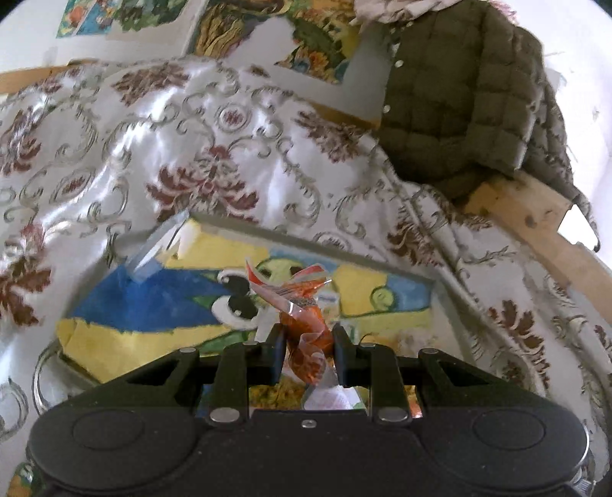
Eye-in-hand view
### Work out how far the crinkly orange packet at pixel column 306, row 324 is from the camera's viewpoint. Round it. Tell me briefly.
Looks like 14 cm.

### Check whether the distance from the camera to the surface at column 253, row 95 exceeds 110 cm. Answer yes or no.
no

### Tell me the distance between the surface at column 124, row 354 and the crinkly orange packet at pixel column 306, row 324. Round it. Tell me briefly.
Straight line: 15 cm.

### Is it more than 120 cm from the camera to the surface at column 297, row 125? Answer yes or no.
no

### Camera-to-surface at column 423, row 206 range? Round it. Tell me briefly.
Estimated at 52 cm.

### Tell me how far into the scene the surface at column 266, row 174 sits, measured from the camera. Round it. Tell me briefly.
That's 42 cm.

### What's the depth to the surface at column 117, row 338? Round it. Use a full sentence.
The camera is 18 cm from the surface at column 117, row 338.

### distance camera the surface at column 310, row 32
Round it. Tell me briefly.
Close to 69 cm.

